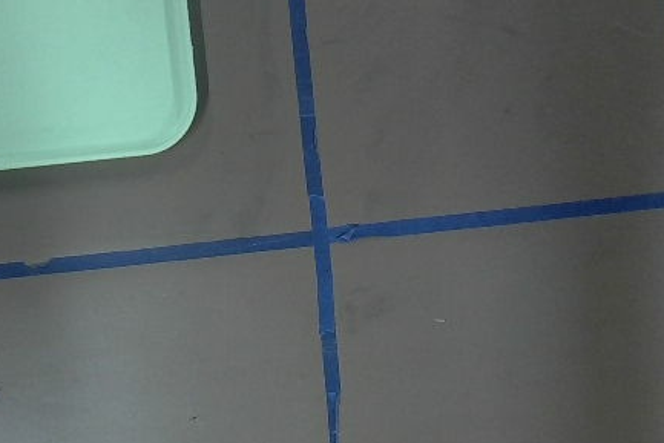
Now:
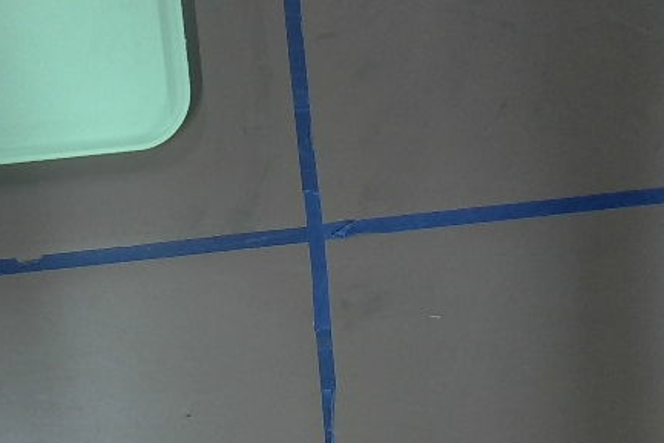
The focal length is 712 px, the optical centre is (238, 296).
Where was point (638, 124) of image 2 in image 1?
[641, 129]
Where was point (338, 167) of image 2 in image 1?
[342, 172]
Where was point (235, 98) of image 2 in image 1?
[241, 104]
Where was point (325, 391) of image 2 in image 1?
[330, 394]
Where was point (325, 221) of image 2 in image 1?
[330, 225]
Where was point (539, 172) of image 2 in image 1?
[542, 176]
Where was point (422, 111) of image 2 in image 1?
[426, 116]
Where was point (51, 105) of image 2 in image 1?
[59, 110]
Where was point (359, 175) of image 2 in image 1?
[364, 179]
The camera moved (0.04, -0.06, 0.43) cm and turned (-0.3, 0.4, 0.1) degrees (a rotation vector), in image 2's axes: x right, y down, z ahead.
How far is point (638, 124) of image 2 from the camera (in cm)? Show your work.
In image 1: (641, 129)
Lens distortion: small
Corrected for the turn = (641, 129) rotated by (0.3, -0.4, -0.1) degrees = (635, 125)
Parallax in x = 635 − 638 = -3 px, too small to triangulate
Estimated depth ≈ 44.2 cm
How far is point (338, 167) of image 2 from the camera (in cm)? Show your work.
In image 1: (342, 172)
Lens distortion: small
Corrected for the turn = (342, 172) rotated by (0.3, -0.4, -0.1) degrees = (337, 168)
Parallax in x = 337 − 338 = -1 px, too small to triangulate
Estimated depth ≈ 44.4 cm
